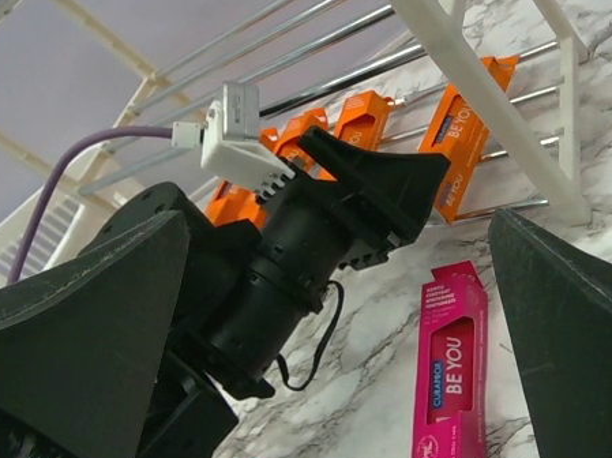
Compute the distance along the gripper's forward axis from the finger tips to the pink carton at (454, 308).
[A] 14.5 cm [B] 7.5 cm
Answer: [B] 7.5 cm
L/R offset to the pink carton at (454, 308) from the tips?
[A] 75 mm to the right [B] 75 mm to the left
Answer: [A] 75 mm to the right
